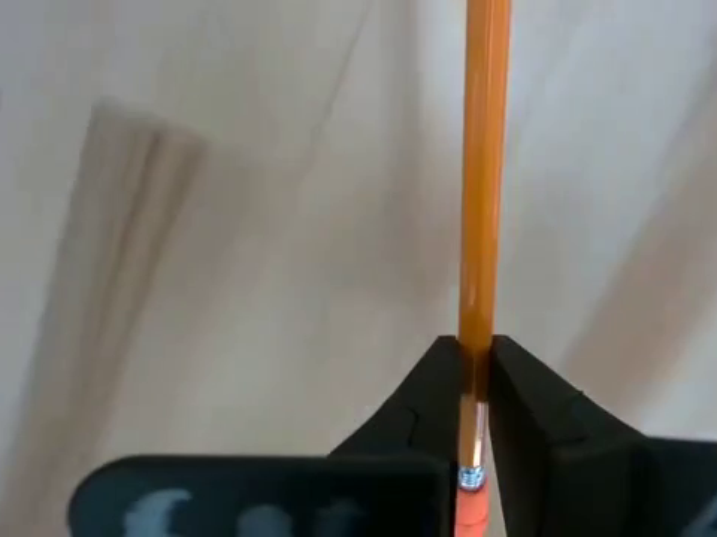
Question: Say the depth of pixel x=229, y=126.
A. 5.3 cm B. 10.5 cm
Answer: B

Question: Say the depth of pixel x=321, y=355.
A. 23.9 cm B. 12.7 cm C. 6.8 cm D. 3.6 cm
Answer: B

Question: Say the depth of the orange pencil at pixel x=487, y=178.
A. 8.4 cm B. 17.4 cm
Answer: A

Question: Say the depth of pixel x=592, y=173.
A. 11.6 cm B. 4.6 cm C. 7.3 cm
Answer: A

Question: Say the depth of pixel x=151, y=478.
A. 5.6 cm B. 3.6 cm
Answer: B

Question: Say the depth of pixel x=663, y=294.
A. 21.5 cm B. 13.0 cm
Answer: B

